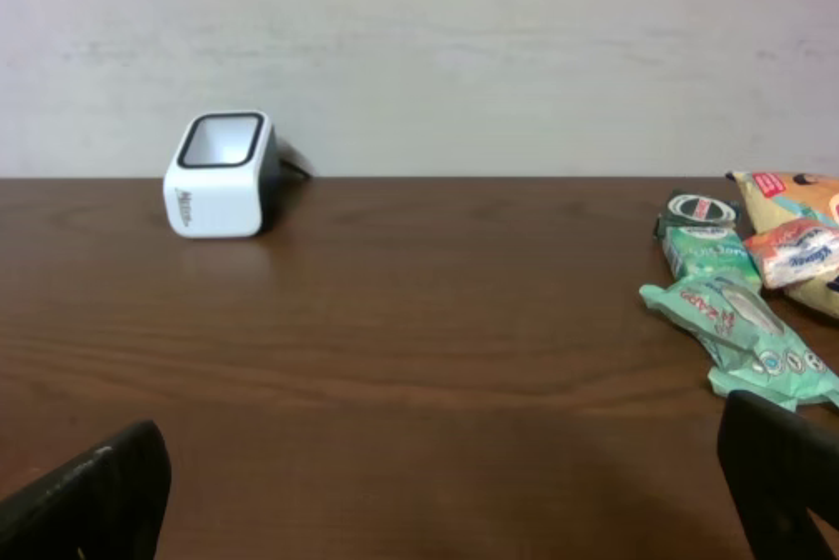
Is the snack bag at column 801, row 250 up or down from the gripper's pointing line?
Down

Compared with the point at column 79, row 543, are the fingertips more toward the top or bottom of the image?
Top

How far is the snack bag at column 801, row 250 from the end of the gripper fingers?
Around 38.0 cm

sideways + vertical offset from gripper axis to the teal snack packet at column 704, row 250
21.1 cm right and 9.6 cm down

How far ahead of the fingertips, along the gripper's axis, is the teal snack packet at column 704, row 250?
Around 30.9 cm

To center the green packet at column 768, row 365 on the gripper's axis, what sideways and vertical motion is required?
19.1 cm right and 11.0 cm down

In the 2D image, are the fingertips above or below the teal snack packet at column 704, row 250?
Below

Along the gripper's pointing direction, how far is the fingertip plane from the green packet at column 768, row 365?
Around 18.0 cm

